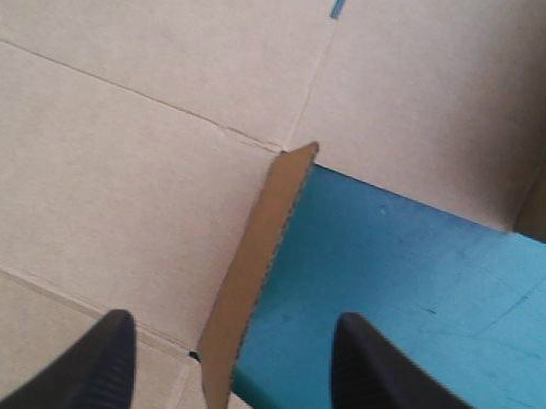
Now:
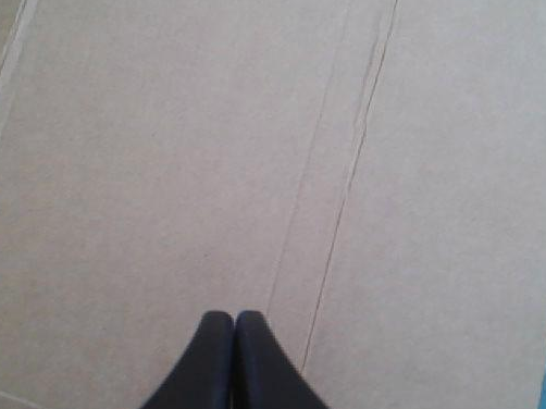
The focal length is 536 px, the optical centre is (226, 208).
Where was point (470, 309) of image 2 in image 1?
out of view
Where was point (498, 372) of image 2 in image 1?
out of view
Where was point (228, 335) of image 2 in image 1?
on the gripper
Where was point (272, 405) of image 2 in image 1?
on the gripper
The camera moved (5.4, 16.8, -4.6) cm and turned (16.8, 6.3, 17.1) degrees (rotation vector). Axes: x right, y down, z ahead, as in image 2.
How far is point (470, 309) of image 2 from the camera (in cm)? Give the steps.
Match in image 1: out of view, so can't triangulate
Depth ≈ 23.9 cm
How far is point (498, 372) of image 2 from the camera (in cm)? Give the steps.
Match in image 1: out of view, so can't triangulate
Depth ≈ 23.4 cm
